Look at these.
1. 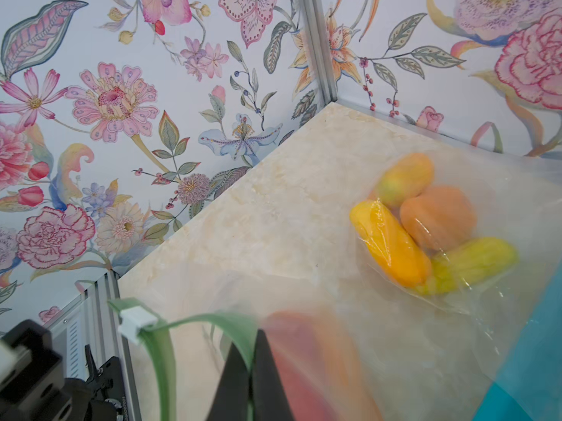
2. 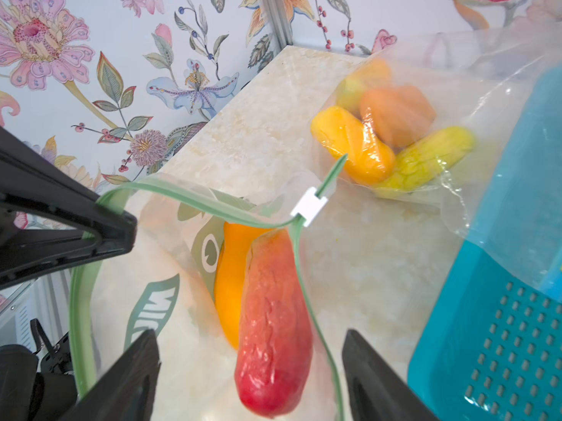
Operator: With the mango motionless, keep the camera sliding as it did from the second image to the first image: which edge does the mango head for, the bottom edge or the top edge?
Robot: the bottom edge
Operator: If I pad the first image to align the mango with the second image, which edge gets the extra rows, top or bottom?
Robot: bottom
